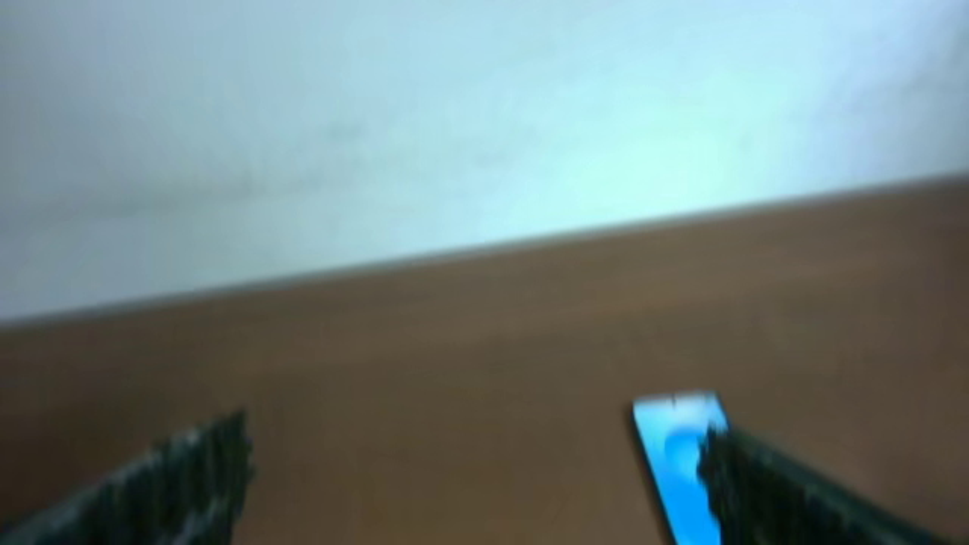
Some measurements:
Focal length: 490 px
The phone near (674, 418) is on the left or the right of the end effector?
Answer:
right
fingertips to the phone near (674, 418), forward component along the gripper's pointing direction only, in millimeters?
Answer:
230
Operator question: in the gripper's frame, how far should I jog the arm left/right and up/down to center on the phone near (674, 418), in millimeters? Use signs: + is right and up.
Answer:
(151, -204)
